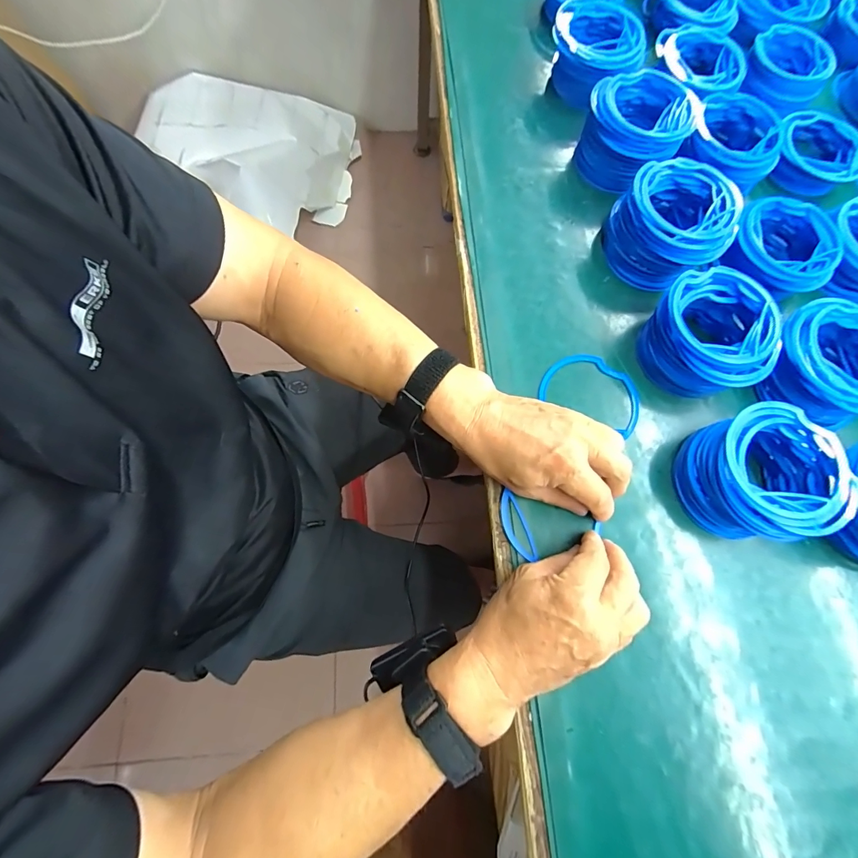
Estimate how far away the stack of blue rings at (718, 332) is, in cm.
36.4
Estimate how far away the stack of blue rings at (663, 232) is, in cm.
39.6
